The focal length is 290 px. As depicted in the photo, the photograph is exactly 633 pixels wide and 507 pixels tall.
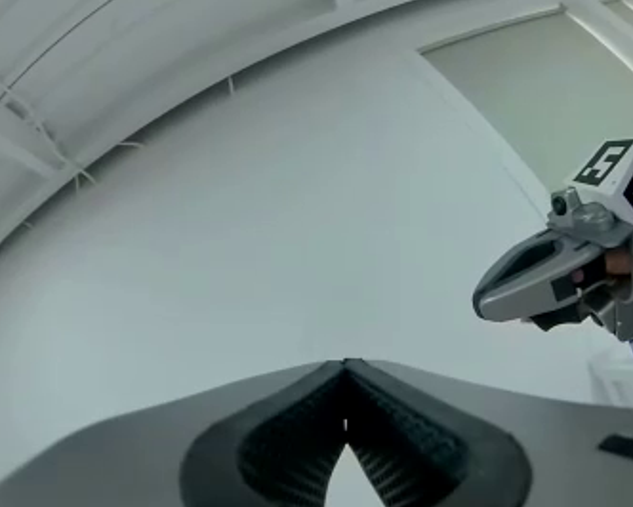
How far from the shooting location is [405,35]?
1.188 meters

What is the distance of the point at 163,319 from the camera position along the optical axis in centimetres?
110.6

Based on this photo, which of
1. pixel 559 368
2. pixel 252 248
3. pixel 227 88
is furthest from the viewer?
pixel 227 88

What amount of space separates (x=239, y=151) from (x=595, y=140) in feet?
5.562

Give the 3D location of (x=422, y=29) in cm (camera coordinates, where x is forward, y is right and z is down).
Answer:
(120.1, 56.5, -119.2)

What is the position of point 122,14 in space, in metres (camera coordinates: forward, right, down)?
(0.885, -0.892, -1.028)

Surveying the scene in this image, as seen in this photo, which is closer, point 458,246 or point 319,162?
point 458,246

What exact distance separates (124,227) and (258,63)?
1.103 m

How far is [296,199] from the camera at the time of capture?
1074 mm

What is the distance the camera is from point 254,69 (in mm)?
1339

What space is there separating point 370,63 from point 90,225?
1.689 meters

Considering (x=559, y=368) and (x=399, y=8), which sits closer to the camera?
(x=559, y=368)

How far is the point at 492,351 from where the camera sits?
2.555ft

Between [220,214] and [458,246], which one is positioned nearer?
[458,246]

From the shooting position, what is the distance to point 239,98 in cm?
129.9

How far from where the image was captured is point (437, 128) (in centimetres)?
101.0

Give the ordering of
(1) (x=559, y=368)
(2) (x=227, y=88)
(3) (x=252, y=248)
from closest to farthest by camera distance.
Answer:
(1) (x=559, y=368) < (3) (x=252, y=248) < (2) (x=227, y=88)

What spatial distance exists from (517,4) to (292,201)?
1.970 meters

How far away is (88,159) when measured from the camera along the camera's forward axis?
4.254 feet

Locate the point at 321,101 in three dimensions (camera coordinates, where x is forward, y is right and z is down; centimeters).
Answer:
(117.1, 1.7, -67.6)

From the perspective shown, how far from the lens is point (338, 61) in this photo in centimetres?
121.8

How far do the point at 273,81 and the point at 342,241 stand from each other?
36.38 inches

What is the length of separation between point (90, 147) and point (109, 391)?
3.969ft
